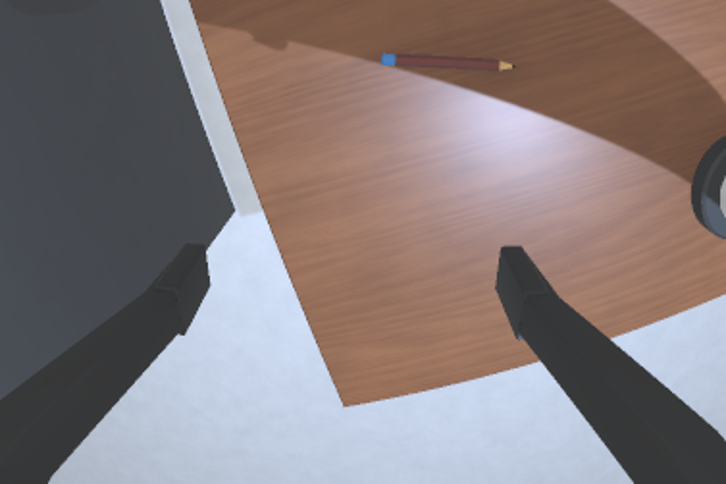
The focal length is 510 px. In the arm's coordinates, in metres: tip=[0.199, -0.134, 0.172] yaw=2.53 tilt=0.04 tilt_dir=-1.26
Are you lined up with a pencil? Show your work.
Pencil: pixel (443, 62)
Where the gripper would land: (371, 111)
Error right in the picture ≈ 0.050 m
Error up in the picture ≈ 0.036 m
Picture right, in the arm's axes = (cos(yaw), sin(yaw)) = (cos(2.53), sin(2.53)) = (-0.819, 0.574)
Picture up, in the arm's axes = (-sin(yaw), cos(yaw)) = (-0.574, -0.819)
Move = error right * picture right + error up * picture up = 0.050 * (-0.819, 0.574) + 0.036 * (-0.574, -0.819) = (-0.062, -0.001) m
Goal = tip + move = (0.199, -0.134) + (-0.062, -0.001) = (0.137, -0.135) m
Distance to move = sqrt((-0.062)^2 + (-0.001)^2) = 0.062 m
Lined up (within 0.02 m)? 0.062 >= 0.02, so no
